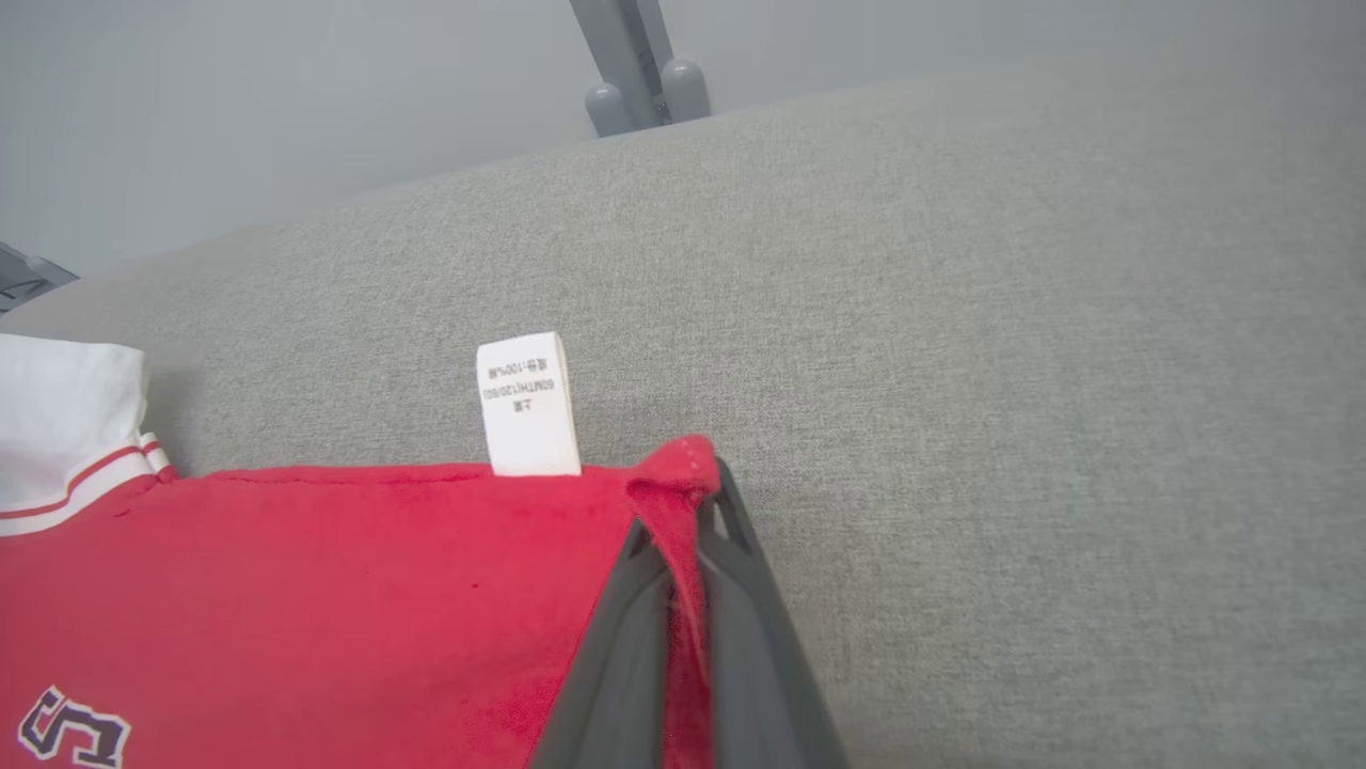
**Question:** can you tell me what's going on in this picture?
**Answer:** a dark two-fingered gripper is pinching the edge of a red garment with white trim and a white tag, lying on a grey fabric surface.

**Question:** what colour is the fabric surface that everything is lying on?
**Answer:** it's grey.

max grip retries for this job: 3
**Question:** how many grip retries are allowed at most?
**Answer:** up to 3 grip retries are allowed.

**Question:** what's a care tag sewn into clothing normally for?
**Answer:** it tells you things like the size, the material and how to wash the item.

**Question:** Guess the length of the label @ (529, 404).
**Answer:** 0.032m.

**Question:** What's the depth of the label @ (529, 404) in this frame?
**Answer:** 0.122m.

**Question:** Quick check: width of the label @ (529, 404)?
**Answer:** 0.021m.

